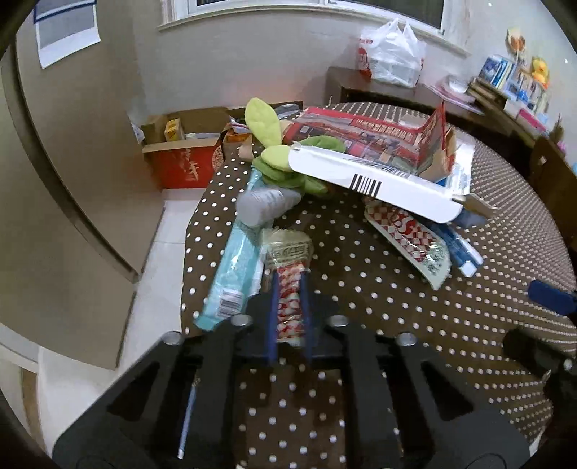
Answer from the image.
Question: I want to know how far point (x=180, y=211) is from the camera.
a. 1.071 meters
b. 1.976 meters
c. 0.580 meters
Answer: a.

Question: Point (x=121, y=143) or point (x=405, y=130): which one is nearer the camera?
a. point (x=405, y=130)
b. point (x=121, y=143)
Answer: a.

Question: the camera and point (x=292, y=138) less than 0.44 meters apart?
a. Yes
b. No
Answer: a.

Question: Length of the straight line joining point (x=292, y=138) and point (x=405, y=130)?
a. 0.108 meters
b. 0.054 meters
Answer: a.

